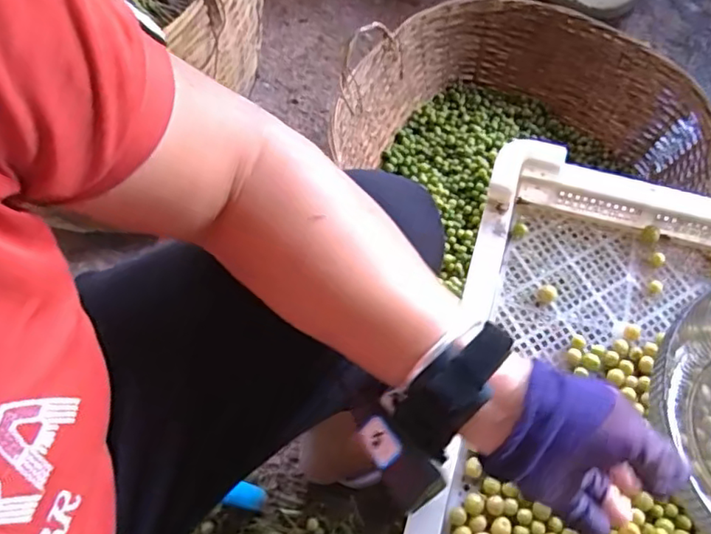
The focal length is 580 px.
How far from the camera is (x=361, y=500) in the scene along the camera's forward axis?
29.09 inches

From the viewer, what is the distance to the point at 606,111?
90.8cm

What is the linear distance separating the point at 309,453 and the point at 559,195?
41.0 centimetres

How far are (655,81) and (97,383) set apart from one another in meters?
0.869

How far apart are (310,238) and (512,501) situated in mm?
264

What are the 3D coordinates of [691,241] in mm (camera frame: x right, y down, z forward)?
(332, -26, 519)

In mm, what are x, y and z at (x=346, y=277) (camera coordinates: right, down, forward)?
(-2, 5, 317)

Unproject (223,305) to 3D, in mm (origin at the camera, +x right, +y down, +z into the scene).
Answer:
(-83, 25, 408)

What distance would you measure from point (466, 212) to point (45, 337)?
0.647m

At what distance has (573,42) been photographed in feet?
2.950

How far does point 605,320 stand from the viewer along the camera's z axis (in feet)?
1.621

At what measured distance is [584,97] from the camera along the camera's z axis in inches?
36.31

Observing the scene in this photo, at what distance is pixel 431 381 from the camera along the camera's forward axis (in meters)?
0.308

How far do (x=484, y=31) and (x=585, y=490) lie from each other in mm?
781

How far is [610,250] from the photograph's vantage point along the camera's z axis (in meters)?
0.522

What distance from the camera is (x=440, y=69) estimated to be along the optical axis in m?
0.952

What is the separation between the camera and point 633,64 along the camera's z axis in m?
0.854
